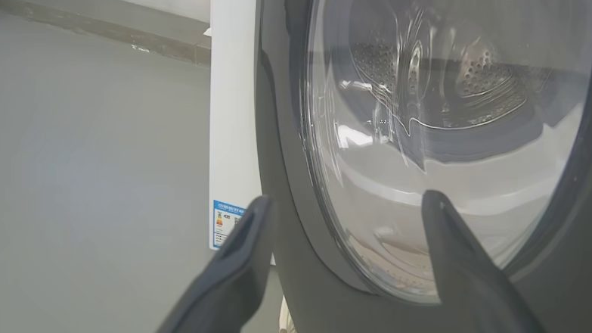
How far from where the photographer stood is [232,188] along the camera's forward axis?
569 millimetres

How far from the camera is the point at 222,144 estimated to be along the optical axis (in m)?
0.533

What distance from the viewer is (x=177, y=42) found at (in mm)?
1249

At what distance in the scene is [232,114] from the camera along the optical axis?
50.2cm

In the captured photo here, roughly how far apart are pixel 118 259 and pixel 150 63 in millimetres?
754

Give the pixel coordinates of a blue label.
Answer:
(224,224)

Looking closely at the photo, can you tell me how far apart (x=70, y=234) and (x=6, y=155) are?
26.5cm

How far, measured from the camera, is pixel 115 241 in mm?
672

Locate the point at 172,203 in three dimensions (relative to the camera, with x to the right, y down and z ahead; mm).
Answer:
(-226, 69, 757)

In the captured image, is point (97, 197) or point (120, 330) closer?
point (120, 330)

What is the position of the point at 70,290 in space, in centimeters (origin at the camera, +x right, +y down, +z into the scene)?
(-31.4, 17.3, 59.5)

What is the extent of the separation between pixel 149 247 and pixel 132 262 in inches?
1.39

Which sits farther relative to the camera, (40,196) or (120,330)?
(40,196)

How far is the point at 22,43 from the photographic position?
1.188 meters

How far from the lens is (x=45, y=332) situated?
21.45 inches

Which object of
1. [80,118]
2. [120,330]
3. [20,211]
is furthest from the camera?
[80,118]

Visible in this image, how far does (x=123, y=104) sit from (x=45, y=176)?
0.301 metres

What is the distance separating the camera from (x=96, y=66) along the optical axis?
114.5cm
